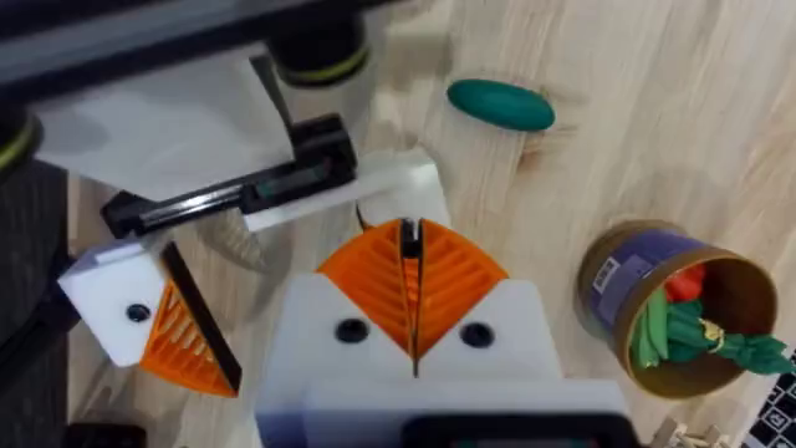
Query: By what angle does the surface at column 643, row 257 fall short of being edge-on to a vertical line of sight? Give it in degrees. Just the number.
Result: 4
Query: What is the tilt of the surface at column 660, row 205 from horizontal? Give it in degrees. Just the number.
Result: 0
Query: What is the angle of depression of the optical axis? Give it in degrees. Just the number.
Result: 68
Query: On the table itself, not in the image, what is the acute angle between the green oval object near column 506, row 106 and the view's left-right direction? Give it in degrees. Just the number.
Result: 17
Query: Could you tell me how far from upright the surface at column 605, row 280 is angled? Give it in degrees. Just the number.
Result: 6
